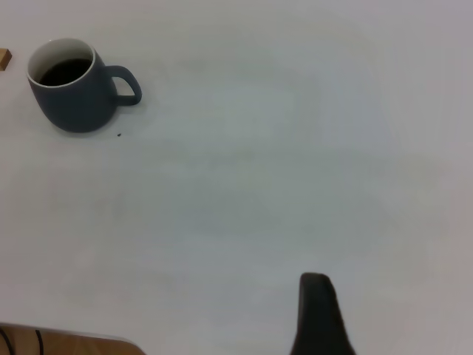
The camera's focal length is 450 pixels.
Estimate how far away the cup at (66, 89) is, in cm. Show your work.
True span ≈ 9.2 cm
Opposite edges: (40, 106), (104, 65)
Span in pixels = sqrt((104 - 40)^2 + (106 - 65)^2) = 76 px
Depth = focal length * true span / span in pixels = 450 * 9.2 / 76 = 54.5 cm
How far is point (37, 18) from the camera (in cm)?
69.3
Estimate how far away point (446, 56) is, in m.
0.64
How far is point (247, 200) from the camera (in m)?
0.54
